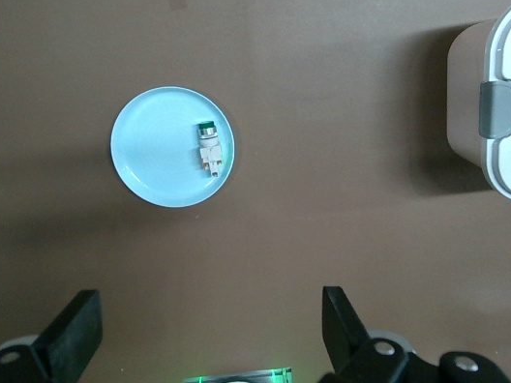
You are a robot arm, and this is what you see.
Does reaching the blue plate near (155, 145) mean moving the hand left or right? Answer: left
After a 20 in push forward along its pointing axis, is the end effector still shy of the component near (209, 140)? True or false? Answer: false
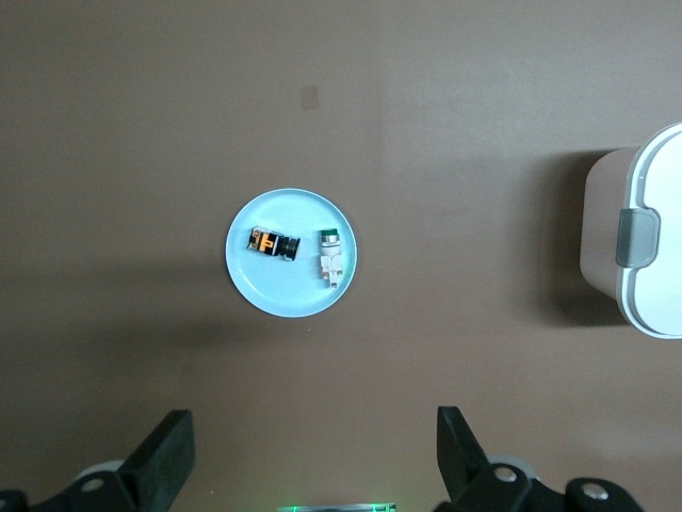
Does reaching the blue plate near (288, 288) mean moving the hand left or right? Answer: left
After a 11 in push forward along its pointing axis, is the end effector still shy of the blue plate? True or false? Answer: true
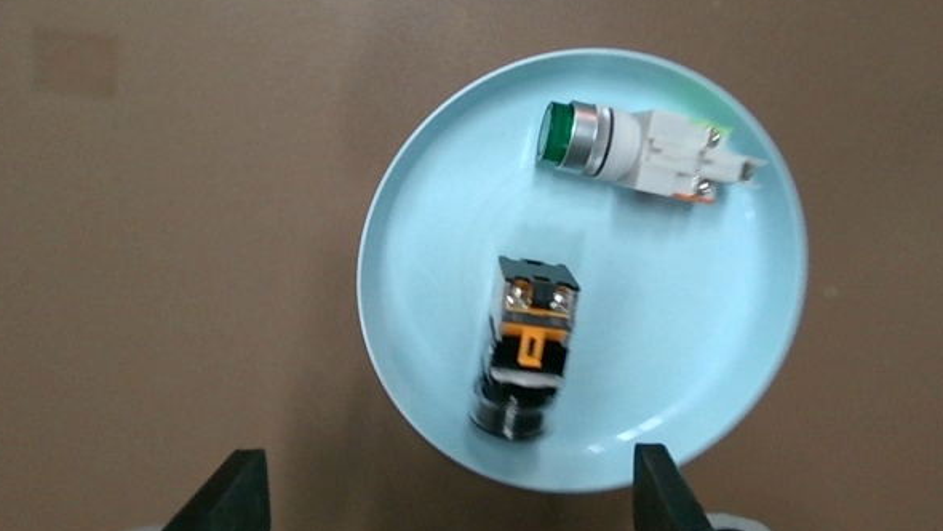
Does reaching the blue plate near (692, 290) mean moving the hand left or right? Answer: right
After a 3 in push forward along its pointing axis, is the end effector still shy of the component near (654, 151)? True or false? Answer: false
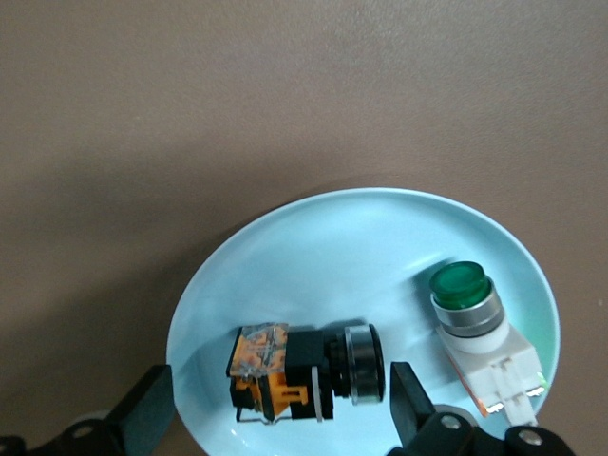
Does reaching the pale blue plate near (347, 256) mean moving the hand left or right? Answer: right
